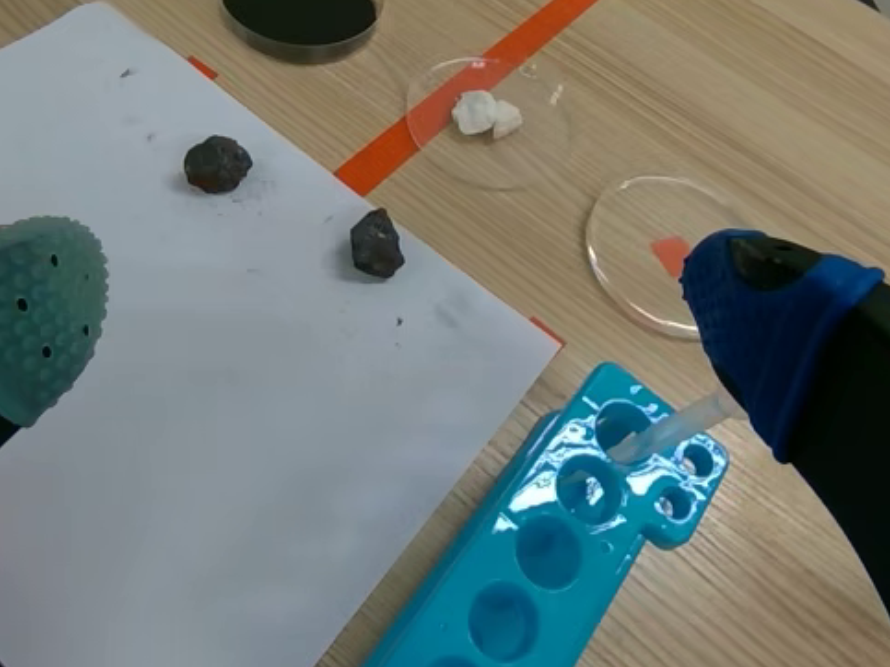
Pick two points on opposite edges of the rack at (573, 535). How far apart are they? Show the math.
Actual size ≈ 4.3 cm
Opposite edges: (473, 514), (604, 612)
Size in pixels = √((604 - 473)² + (612 - 514)²) = 164 px
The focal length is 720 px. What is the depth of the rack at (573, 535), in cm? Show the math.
Depth = focal length × actual size / size in pixels = 720 × 4.3 / 164 = 18.9 cm
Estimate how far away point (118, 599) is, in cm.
23.5
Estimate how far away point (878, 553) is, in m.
0.081
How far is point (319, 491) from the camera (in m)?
0.265
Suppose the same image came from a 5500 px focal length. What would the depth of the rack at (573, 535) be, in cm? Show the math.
Depth = focal length × actual size / size in pixels = 5500 × 4.3 / 164 = 144.2 cm
